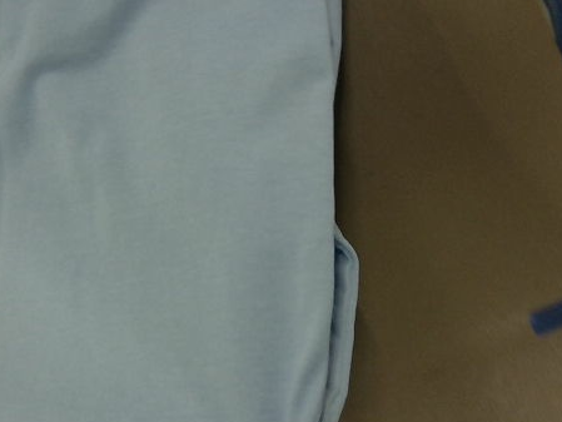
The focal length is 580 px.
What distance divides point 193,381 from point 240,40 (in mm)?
139

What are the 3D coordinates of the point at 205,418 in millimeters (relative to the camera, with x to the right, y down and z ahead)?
(-29, 78, 222)

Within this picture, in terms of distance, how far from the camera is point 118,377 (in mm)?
239

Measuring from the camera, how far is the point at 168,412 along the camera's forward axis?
0.229 meters

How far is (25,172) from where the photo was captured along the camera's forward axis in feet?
0.832

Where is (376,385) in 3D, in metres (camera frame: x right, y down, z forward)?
(0.040, 0.074, 0.254)

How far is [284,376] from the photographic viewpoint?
213 mm

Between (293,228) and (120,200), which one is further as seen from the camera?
(120,200)

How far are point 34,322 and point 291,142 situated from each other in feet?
0.454

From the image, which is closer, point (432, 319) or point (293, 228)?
point (293, 228)

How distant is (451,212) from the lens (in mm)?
243

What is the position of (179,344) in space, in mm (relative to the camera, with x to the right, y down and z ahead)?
(-41, 53, 233)

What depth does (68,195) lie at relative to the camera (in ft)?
0.828

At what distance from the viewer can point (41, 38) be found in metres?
0.245

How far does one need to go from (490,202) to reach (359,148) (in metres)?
0.057

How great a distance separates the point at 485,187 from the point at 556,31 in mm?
67

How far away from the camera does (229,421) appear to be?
0.217 m

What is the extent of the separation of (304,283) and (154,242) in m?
0.068

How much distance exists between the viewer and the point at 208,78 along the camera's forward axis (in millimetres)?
241
